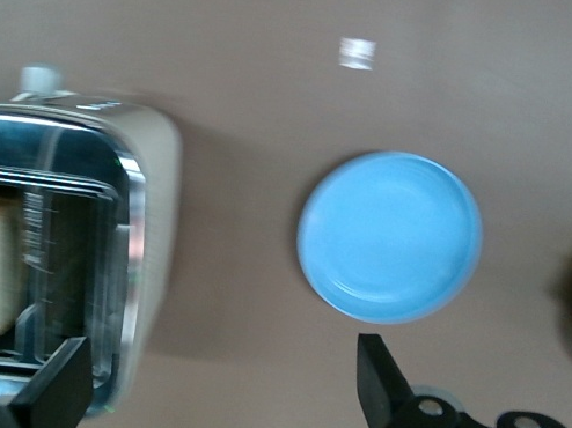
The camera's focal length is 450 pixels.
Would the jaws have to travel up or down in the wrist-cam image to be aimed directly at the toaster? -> Up.
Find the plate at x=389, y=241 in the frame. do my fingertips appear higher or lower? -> Lower.
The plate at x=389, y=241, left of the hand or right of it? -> Right.
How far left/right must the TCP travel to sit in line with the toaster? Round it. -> 4 inches left.
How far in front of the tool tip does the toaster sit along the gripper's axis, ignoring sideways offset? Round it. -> 6 inches.
